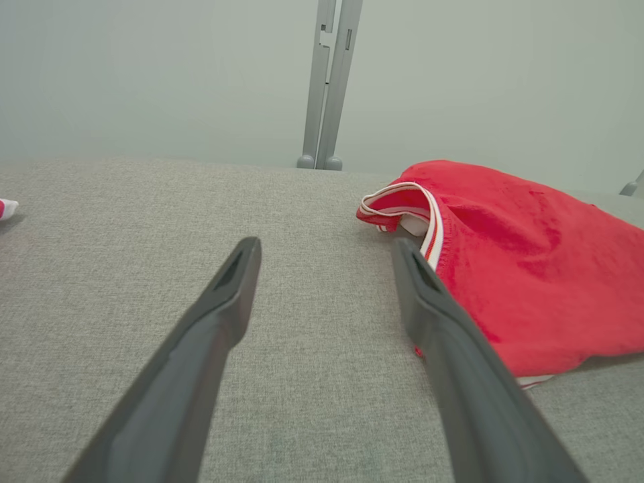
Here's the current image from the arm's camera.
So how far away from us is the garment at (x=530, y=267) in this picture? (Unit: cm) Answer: 28.7 centimetres
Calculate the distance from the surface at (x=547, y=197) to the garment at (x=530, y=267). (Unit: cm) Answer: 7.9 centimetres
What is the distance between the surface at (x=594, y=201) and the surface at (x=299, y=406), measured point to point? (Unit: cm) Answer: 54.5 centimetres
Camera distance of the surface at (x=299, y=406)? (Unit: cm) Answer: 19.2 centimetres
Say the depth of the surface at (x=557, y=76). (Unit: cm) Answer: 72.1 centimetres
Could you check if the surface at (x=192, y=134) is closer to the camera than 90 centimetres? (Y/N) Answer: Y
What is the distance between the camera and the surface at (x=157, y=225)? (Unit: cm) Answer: 29.2 centimetres
